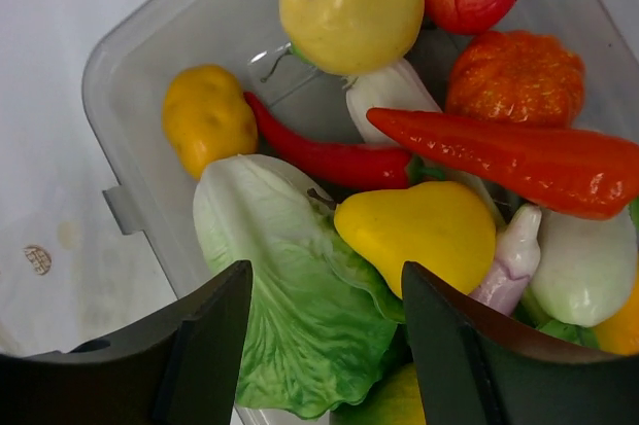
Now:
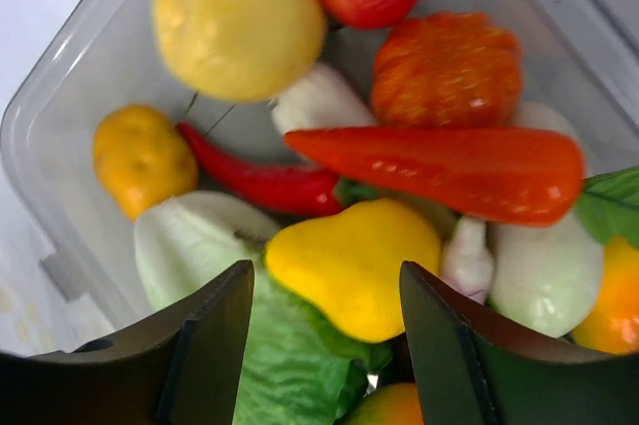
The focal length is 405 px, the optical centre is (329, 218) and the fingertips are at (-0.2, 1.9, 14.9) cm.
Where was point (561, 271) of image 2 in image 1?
[600, 265]
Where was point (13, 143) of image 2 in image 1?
[95, 77]
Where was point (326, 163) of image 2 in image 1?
[404, 141]
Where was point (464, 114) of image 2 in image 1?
[536, 116]
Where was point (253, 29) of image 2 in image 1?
[382, 3]
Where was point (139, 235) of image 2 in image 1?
[210, 180]
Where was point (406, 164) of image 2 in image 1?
[485, 150]
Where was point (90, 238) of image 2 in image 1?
[151, 180]
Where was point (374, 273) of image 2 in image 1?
[443, 241]
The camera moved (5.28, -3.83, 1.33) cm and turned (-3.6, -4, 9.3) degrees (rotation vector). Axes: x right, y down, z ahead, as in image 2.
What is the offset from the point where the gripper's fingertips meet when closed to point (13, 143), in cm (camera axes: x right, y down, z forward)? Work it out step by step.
Match in image 1: (95, 77)
Lens distortion: small
With the camera's turn undone = (95, 77) rotated by (3.6, 4, -9.3) degrees = (106, 91)
Parallax in x = 106 - 13 = 93 px
Pixels from centre = 106 - 329 = -223 px
Depth = (focal length × move right - pixels from centre × move ahead) / parallax = (405 × 5.28 - (-223) × 1.33) / 93 = (2138.4 - (-296.59)) / 93 = 2434.99 / 93 = 26.2 cm
Right of the camera ≈ -20.8 cm
Down from the camera ≈ -4.9 cm
From the fingertips = (right, down, depth) - fingertips = (-20.8, -4.9, 26.2) - (-0.2, 1.9, 14.9) = (-20.6, -6.8, 11.3) cm
If I closed now, would that point be between the fingertips? no
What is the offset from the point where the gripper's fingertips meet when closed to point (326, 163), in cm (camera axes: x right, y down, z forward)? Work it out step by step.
Match in image 1: (404, 141)
Lens distortion: small
With the camera's turn undone = (404, 141) rotated by (3.6, 4, -9.3) degrees = (419, 99)
Parallax in x = 419 - 326 = 93 px
Pixels from centre = 419 - 329 = 90 px
Depth = (focal length × move right - pixels from centre × move ahead) / parallax = (405 × 5.28 - 90 × 1.33) / 93 = (2138.4 - 119.7) / 93 = 2018.7 / 93 = 21.7 cm
Right of the camera = (x - centre x) × depth / focal length = (326 - 329) × 21.7 / 405 = -0.2 cm
Down from the camera = (y - centre y) × depth / focal length = (163 - 218) × 21.7 / 405 = -2.9 cm
From the fingertips = (right, down, depth) - fingertips = (-0.2, -2.9, 21.7) - (-0.2, 1.9, 14.9) = (0.0, -4.8, 6.8) cm
If I closed now, would that point be between the fingertips? no
